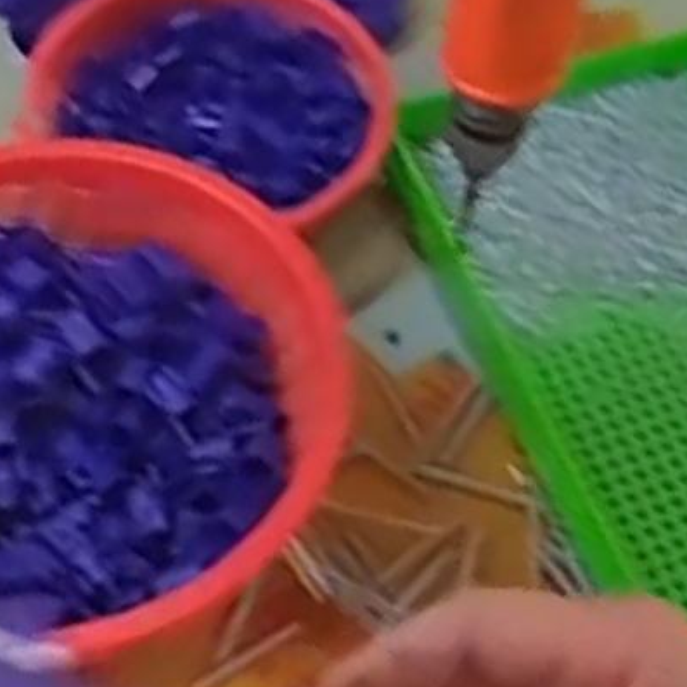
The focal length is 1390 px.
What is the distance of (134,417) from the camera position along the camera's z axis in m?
0.452

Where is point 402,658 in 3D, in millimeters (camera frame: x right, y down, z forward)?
(14, 78, 339)

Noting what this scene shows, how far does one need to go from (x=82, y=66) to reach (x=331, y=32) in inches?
3.88

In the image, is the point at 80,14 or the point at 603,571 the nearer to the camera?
the point at 603,571

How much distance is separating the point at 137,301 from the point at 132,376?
29 millimetres

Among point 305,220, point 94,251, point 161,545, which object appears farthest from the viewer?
point 305,220

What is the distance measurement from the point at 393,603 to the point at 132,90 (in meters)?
0.229

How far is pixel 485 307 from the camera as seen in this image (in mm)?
496

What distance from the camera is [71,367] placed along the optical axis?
455 mm

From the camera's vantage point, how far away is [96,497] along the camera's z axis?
44.4 centimetres

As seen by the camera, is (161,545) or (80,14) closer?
(161,545)

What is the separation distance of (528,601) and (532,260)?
220mm

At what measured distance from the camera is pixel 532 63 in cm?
36.7

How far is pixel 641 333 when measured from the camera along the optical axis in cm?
51.7

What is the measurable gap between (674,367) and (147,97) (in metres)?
0.228

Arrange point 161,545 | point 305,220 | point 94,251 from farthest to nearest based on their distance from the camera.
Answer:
1. point 305,220
2. point 94,251
3. point 161,545

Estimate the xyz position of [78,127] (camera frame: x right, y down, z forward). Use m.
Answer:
(-0.102, -0.083, 0.536)

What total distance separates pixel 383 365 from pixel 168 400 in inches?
3.84

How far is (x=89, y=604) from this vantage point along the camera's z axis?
419mm

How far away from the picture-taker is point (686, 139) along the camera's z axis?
0.558 meters

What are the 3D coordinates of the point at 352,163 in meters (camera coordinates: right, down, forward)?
(0.003, -0.068, 0.531)

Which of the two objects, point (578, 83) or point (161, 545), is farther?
point (578, 83)

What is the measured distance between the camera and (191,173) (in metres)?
0.460
